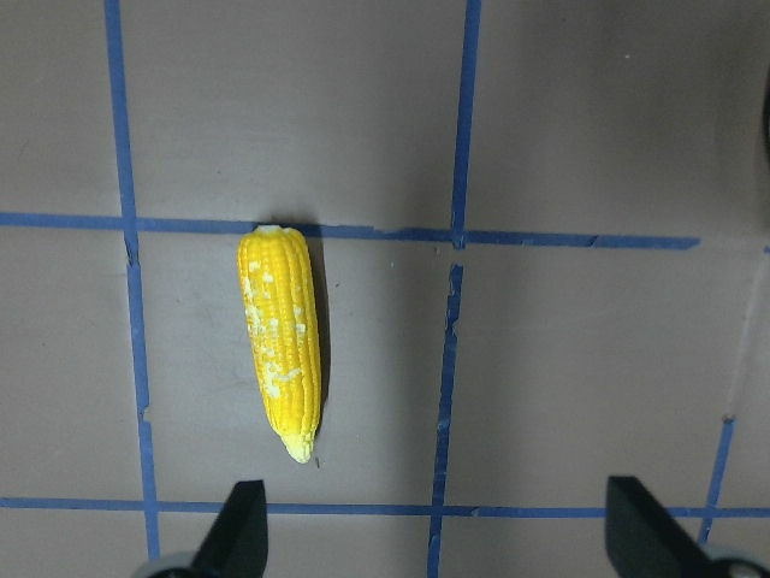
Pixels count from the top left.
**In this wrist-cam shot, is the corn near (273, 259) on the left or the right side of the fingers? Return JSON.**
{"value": "left"}

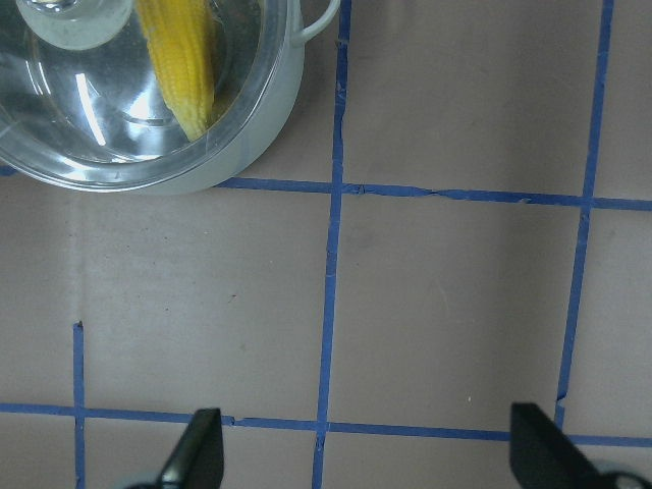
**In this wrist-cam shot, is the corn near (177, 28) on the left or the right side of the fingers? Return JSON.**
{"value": "left"}

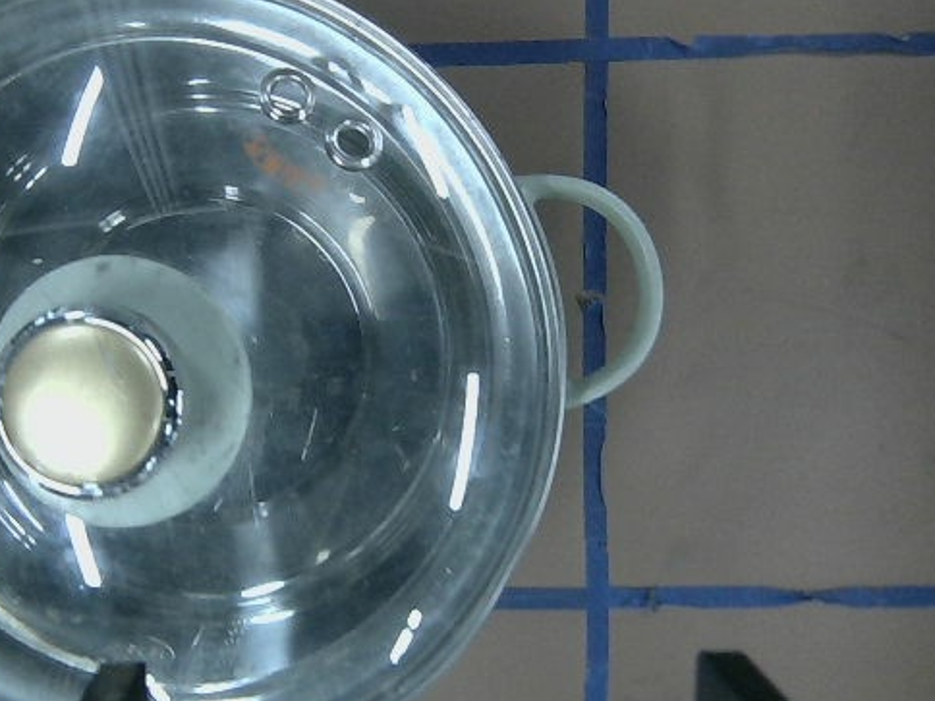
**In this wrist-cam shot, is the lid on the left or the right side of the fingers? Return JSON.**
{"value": "left"}

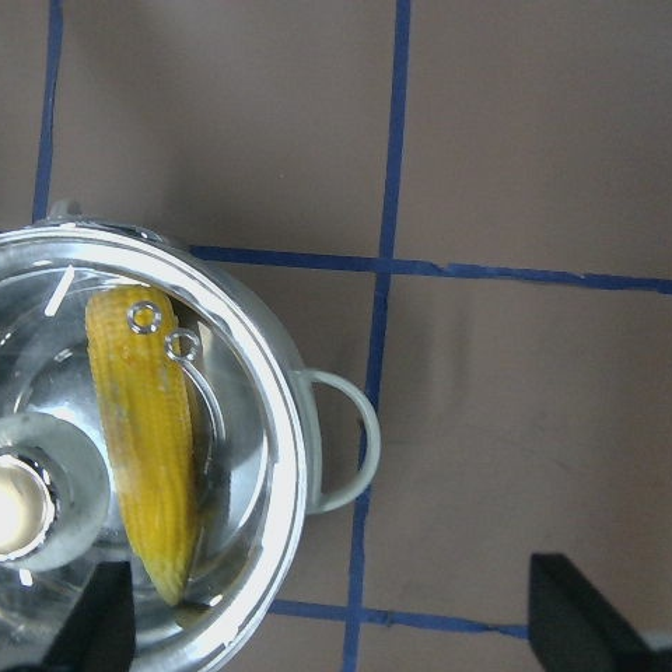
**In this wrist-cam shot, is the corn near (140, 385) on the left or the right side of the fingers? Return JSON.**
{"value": "left"}

